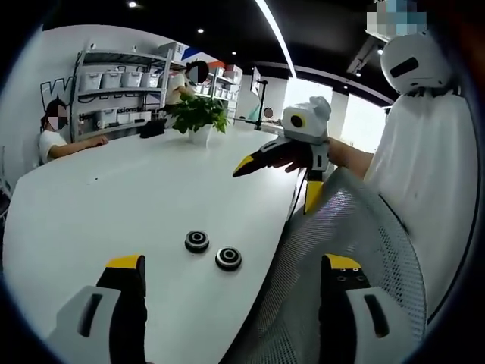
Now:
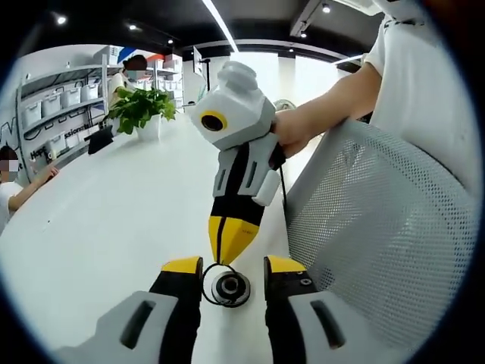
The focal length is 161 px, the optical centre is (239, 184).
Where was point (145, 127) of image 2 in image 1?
[198, 131]
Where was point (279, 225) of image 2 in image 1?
[276, 234]
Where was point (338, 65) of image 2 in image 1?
[386, 110]
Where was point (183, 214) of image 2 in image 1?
[213, 207]
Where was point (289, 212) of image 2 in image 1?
[289, 230]
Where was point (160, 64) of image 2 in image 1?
[221, 71]
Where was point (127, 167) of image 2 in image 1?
[176, 161]
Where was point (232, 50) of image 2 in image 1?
[290, 75]
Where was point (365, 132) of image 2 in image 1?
[352, 182]
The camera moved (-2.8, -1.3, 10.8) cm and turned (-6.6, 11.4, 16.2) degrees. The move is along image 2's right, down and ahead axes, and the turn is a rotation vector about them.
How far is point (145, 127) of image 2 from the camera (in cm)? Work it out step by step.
Same point in image 1: (198, 131)
Lens distortion: too large to triangulate
Estimated depth ≈ 66.1 cm
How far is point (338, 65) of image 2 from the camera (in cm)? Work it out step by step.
Same point in image 1: (386, 110)
Lens distortion: too large to triangulate
Estimated depth ≈ 371.7 cm
